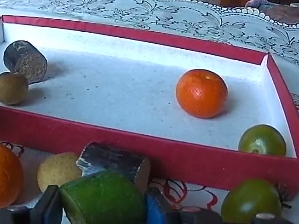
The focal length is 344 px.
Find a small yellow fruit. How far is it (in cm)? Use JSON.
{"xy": [57, 170], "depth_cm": 18.7}
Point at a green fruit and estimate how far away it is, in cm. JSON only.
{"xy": [251, 200], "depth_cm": 16.3}
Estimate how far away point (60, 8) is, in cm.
56.2
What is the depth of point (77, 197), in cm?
12.7
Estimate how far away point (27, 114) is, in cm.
21.1
